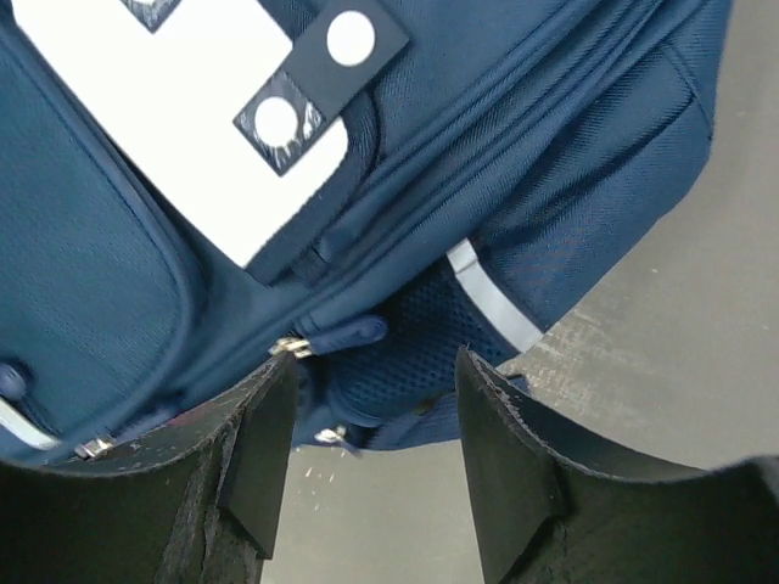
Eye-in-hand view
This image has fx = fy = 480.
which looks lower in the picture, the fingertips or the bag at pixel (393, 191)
The fingertips
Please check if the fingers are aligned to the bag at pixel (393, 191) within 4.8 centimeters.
Yep
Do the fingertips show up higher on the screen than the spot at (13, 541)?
Yep
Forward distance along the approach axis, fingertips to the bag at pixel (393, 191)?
About 3.9 centimeters
